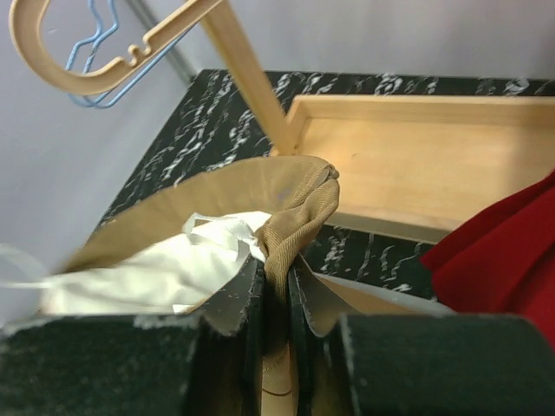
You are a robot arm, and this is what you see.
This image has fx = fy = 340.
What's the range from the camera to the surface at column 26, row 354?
Roughly 32 millimetres.
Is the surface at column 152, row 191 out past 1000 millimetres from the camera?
No.
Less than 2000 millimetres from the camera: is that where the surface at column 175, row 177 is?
Yes.
